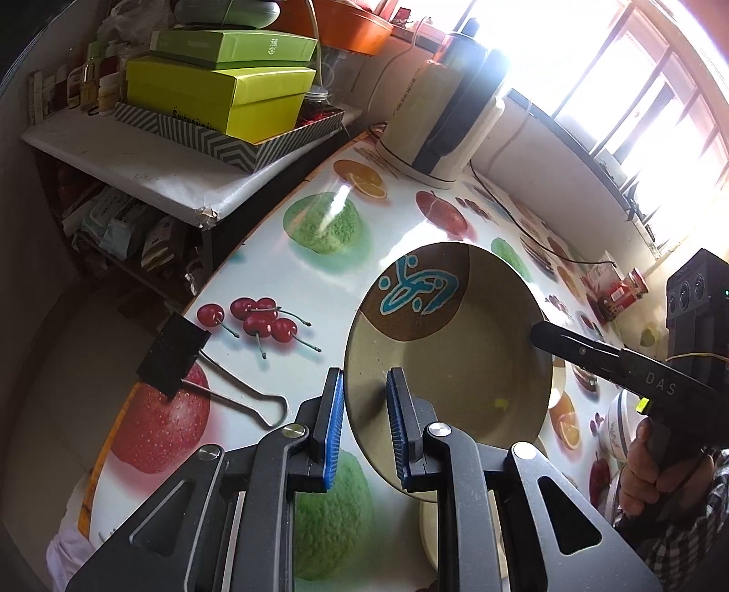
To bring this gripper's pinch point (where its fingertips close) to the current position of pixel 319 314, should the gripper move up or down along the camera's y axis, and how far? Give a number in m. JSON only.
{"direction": "up", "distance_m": 0.028}

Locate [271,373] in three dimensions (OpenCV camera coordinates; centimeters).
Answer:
(-5.6, 4.2, 16.4)

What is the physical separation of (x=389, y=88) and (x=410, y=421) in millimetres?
615

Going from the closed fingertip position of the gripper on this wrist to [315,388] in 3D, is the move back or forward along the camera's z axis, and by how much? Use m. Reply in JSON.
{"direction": "forward", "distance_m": 0.040}

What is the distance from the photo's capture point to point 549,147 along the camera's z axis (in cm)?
45.5

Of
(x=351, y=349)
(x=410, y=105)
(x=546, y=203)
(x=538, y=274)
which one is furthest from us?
(x=546, y=203)

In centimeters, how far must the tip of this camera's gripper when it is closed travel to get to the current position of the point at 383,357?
1.5

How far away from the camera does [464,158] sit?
35.9cm

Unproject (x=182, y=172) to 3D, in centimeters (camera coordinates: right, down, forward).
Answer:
(-18.8, -13.9, 22.5)

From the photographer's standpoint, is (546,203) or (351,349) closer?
(351,349)

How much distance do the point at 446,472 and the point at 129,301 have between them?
3.103ft

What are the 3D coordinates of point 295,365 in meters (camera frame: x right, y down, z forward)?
(-0.043, 0.039, 0.173)

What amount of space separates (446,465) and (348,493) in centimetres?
10.6

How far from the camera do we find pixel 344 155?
341 mm

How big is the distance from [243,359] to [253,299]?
0.045 meters

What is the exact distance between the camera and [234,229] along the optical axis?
0.282 meters

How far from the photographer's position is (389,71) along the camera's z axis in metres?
0.426

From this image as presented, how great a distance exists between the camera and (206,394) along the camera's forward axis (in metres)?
0.141

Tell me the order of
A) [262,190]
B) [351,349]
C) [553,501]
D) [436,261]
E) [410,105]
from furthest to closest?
[410,105]
[262,190]
[436,261]
[351,349]
[553,501]

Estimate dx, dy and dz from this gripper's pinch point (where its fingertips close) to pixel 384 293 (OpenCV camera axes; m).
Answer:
(0.011, -0.041, 0.003)

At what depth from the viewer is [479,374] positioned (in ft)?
0.512

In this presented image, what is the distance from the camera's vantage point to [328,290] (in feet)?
0.702

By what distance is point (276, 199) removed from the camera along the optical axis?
320 mm

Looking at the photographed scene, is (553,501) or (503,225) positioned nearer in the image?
(553,501)

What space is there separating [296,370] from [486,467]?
13.2 cm

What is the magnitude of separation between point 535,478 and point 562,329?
129mm
